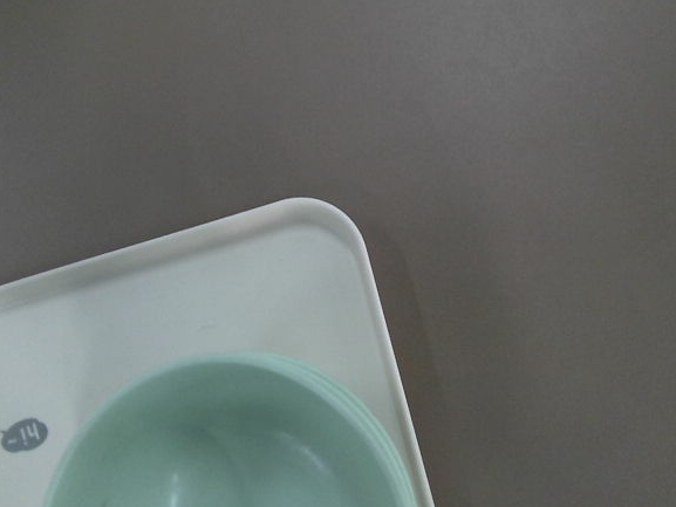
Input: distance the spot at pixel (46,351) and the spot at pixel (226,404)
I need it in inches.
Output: 4.9 inches or so.
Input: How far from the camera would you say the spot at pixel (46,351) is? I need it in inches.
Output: Somewhere near 11.5 inches.
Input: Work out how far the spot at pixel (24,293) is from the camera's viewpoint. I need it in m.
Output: About 0.298 metres.
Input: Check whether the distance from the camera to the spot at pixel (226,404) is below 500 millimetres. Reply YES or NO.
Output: YES
